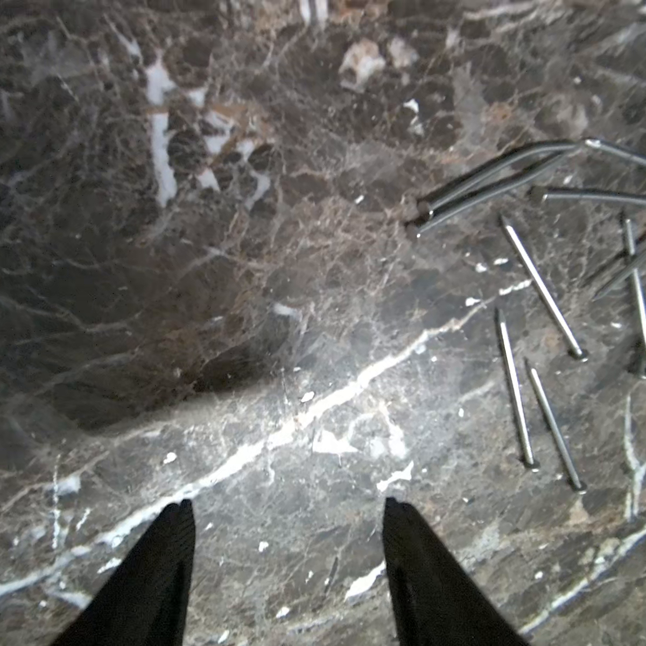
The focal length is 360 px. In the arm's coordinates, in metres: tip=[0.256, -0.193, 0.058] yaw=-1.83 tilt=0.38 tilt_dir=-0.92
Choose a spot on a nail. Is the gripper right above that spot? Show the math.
Nail: pixel (577, 351)
Going straight down, the gripper lands at: (262, 433)
Offset right in the image ≈ 0.142 m
Offset up in the image ≈ 0.023 m
Image right, in the arm's axes = (cos(yaw), sin(yaw)) = (cos(-1.83), sin(-1.83)) = (-0.256, -0.967)
Image up, in the arm's axes = (-sin(yaw), cos(yaw)) = (0.967, -0.256)
Move = offset right × image right + offset up × image up = 0.142 × (-0.256, -0.967) + 0.023 × (0.967, -0.256) = (-0.014, -0.143) m
Goal = tip + move = (0.256, -0.193) + (-0.014, -0.143) = (0.242, -0.336) m
Length of the move = √((-0.014)² + (-0.143)²) = 0.144 m
Lined up (within 0.02 m)? 0.144 ≥ 0.02, so no
